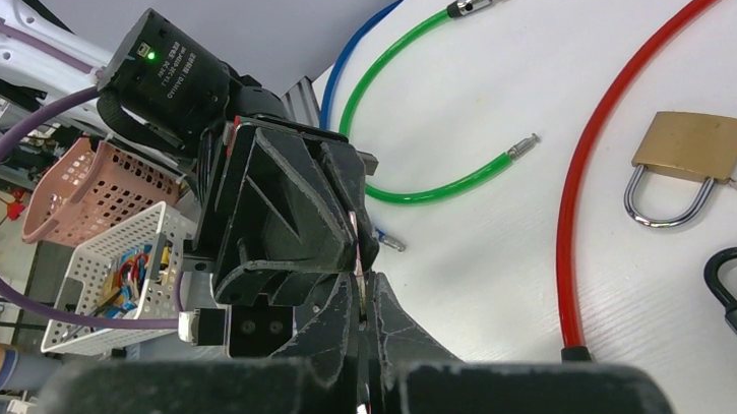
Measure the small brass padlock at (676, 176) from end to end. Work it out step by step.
Physical size ~ 9.7 cm
Edge pixels: (652, 226), (707, 115)
Size in pixels = sqrt((707 - 652)**2 + (226 - 115)**2) = 124 px
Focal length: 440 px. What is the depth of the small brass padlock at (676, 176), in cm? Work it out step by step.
Depth = focal length * physical size / size in pixels = 440 * 9.7 / 124 = 34.4 cm
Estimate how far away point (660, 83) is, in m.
0.39
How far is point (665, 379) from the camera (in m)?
0.31
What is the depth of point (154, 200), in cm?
84.7
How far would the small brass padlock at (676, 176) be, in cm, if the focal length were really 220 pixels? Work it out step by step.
Depth = focal length * physical size / size in pixels = 220 * 9.7 / 124 = 17.2 cm
